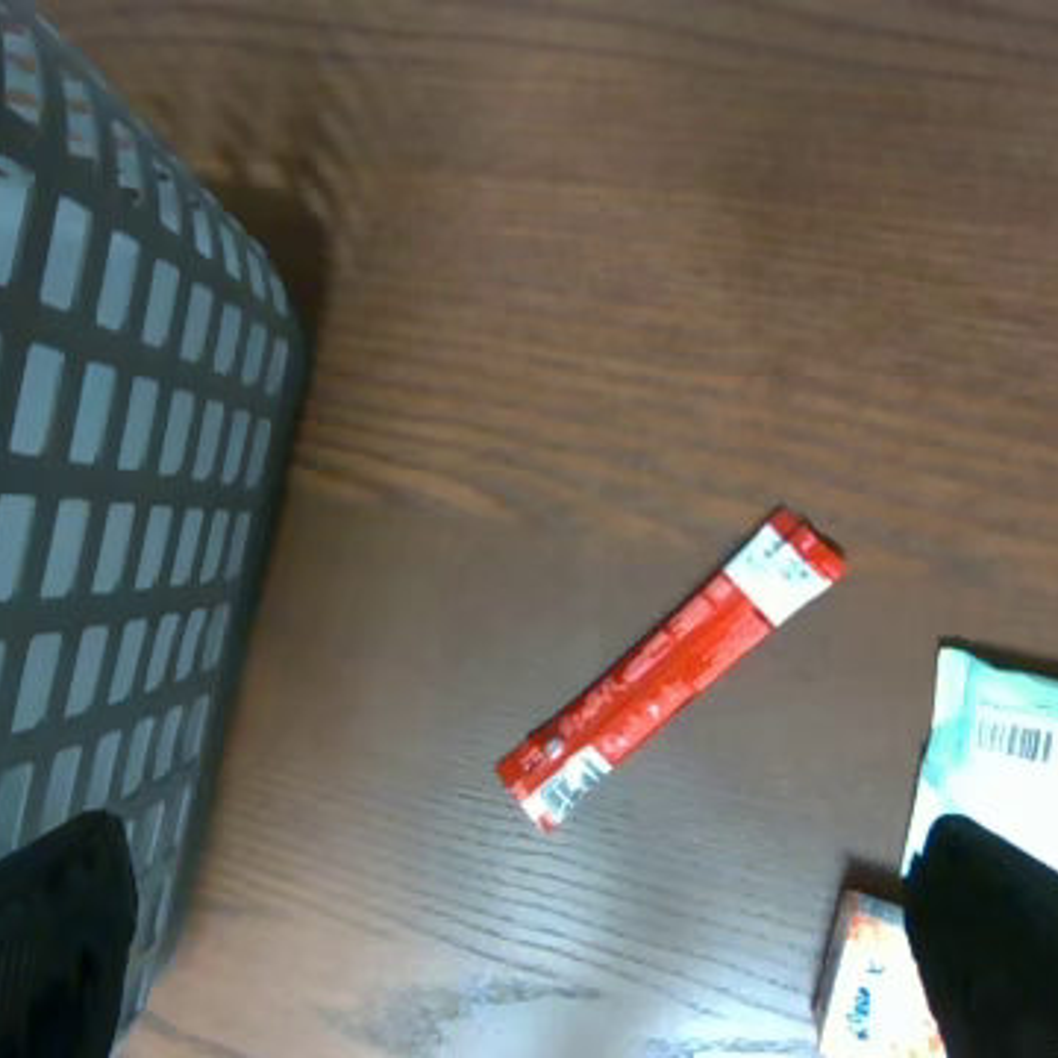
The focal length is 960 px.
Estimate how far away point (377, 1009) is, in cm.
40.2
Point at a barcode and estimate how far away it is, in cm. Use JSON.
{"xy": [559, 792], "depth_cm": 38.3}
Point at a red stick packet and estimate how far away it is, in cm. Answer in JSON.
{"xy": [777, 574], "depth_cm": 36.5}
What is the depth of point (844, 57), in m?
0.374
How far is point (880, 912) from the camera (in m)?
0.341
